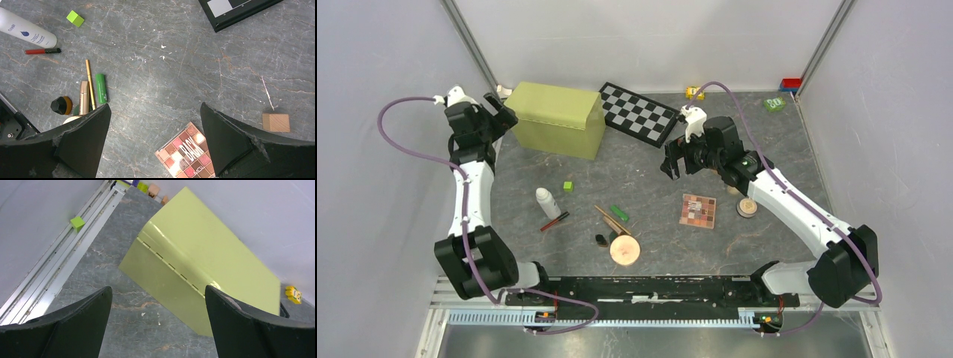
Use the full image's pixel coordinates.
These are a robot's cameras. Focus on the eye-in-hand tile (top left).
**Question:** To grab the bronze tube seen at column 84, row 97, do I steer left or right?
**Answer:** Left

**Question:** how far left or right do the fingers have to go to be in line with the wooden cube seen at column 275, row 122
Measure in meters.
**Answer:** 0.207 meters to the right

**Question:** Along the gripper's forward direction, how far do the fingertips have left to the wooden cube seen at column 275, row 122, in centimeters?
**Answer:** 4.7 centimeters

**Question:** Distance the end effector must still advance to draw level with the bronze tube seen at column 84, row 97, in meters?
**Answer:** 0.136 meters

